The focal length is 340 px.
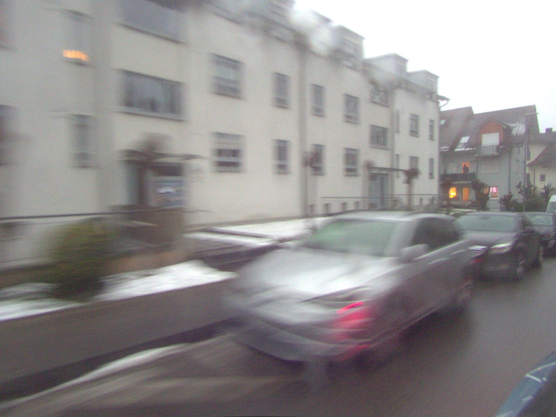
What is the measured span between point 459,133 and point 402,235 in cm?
4383

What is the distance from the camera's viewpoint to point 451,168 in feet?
136

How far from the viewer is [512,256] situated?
749 cm

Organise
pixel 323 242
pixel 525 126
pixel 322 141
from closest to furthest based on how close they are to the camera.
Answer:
pixel 323 242 → pixel 322 141 → pixel 525 126

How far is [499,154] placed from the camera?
38.1 m

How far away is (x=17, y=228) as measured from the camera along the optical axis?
28.1 feet

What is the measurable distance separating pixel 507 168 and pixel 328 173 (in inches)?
1177

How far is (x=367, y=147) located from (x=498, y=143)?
26.5 m

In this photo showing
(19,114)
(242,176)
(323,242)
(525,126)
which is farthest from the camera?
(525,126)

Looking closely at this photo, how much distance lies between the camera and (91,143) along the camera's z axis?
9.60 meters

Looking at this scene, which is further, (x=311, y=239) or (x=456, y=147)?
(x=456, y=147)

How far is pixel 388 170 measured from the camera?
21488 millimetres

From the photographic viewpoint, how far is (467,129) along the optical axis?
4230cm

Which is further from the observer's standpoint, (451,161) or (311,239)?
(451,161)

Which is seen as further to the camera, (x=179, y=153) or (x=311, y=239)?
(x=179, y=153)

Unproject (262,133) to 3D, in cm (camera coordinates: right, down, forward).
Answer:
(-65, -298, 1416)

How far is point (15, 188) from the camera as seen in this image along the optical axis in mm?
8375

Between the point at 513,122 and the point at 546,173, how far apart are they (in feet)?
87.6

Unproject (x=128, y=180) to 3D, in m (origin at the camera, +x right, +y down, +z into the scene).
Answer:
(-5.76, -1.05, 13.01)

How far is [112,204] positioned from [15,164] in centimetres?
258

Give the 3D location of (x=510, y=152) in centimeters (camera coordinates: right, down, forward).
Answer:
(2433, -571, 3739)

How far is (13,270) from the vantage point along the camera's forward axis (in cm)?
504

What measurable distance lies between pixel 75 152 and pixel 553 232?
15.2 m
